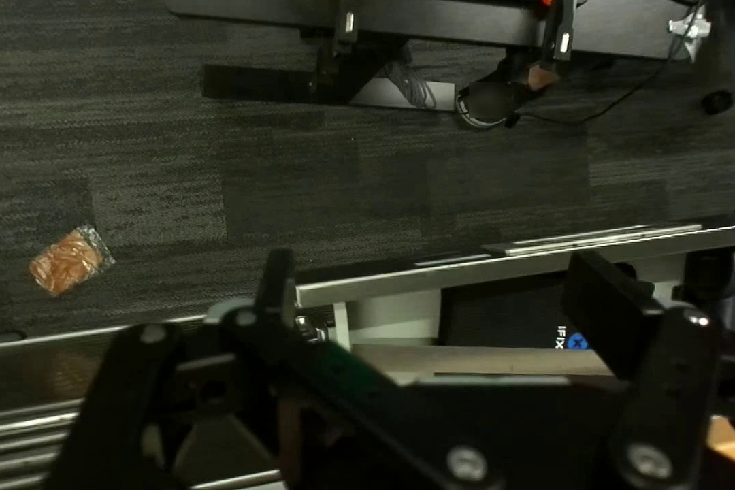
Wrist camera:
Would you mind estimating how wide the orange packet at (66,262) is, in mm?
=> 121
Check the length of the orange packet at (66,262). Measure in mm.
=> 188
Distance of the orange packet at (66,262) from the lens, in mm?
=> 1264
